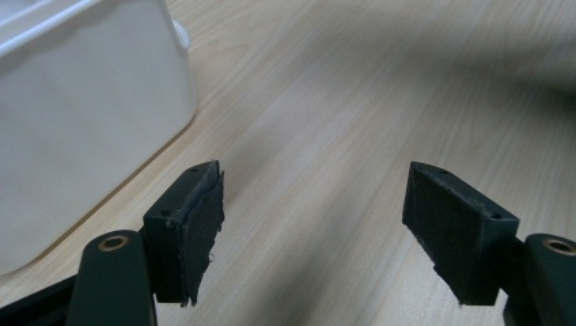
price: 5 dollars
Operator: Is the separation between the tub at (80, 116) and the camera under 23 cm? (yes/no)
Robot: yes
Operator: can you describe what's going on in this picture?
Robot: a close-up view looks down at a light wood-grain surface, with two dark gripper fingers spread apart at the bottom. part of a white plastic container sits at the upper left. a blurry shadow falls across the upper right.
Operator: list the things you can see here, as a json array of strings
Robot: ["white plastic container", "light wood-grain surface", "two black gripper fingers"]
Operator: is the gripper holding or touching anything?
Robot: no, it's open and empty
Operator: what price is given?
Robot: the price given is 5 dollars.
